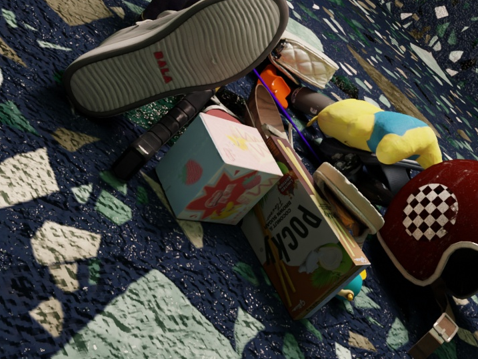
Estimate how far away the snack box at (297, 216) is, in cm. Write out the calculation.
Opposite edges: (267, 138), (360, 274)
True size parallel to the image plane ≈ 19.0 cm
Size in pixels = √((360 − 267)² + (274 − 138)²) = 165 px
Focal length ≈ 610 px
Distance from the camera = focal length × true size / size in pixels = 610 × 19.0 / 165 = 70.2 cm
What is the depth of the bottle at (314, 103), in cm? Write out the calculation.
Opposite edges: (288, 98), (335, 101)
True size parallel to the image plane ≈ 8.6 cm
Size in pixels = √((335 − 288)² + (101 − 98)²) = 47 px
Distance from the camera = focal length × true size / size in pixels = 610 × 8.6 / 47 = 111.6 cm
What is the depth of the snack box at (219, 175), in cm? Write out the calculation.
Opposite edges: (172, 212), (256, 129)
True size parallel to the image plane ≈ 13.3 cm
Size in pixels = √((256 − 172)² + (212 − 129)²) = 118 px
Distance from the camera = focal length × true size / size in pixels = 610 × 13.3 / 118 = 68.8 cm
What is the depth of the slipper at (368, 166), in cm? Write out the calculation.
Opposite edges: (314, 140), (422, 170)
True size parallel to the image plane ≈ 20.2 cm
Size in pixels = √((422 − 314)² + (170 − 140)²) = 112 px
Distance from the camera = focal length × true size / size in pixels = 610 × 20.2 / 112 = 110.0 cm
